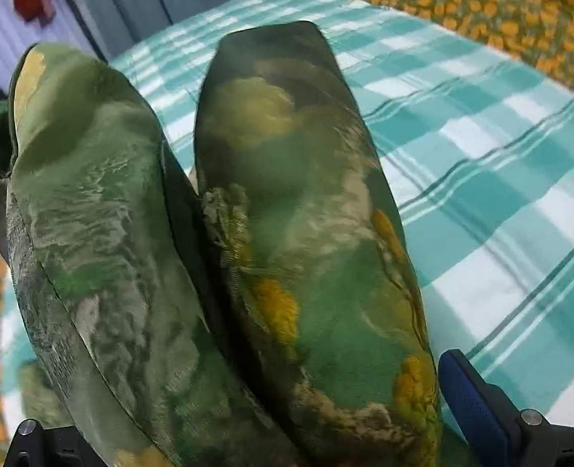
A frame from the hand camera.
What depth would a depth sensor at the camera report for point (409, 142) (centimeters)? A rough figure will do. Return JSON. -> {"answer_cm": 39}
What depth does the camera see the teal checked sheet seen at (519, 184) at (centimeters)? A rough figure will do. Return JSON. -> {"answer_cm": 30}
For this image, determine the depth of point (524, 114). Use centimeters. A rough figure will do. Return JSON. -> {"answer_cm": 37}
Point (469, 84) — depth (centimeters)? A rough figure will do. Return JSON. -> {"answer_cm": 44}
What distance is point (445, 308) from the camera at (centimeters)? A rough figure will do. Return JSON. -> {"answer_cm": 25}
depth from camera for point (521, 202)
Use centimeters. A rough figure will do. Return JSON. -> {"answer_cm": 29}
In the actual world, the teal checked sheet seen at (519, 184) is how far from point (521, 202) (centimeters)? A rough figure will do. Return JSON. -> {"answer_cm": 3}
